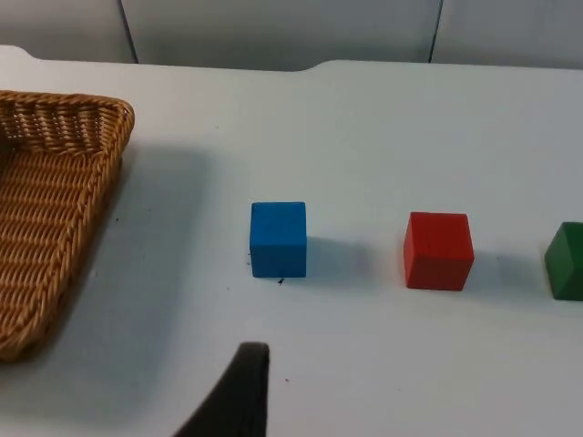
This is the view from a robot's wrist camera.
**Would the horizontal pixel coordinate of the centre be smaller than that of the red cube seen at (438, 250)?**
yes

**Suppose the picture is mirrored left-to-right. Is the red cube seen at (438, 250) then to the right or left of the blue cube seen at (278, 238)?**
left

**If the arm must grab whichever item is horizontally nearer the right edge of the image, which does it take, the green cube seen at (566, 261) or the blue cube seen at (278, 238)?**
the green cube

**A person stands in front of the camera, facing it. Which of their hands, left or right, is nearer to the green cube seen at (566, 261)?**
left

